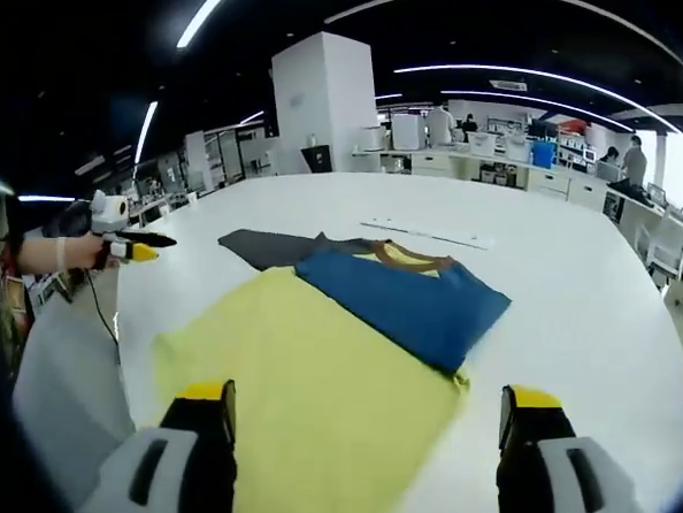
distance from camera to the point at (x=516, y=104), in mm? The camera is 3917 mm from the point at (x=516, y=104).
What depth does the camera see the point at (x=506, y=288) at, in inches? I'd say 11.2 in.
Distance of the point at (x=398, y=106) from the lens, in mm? It's roughly 5357 mm from the lens.
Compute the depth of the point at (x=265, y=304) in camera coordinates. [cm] The camera is 33.1 cm from the point at (x=265, y=304).
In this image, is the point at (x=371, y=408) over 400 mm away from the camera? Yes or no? no
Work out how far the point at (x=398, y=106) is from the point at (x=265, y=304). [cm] Somewhere around 662.0 cm.
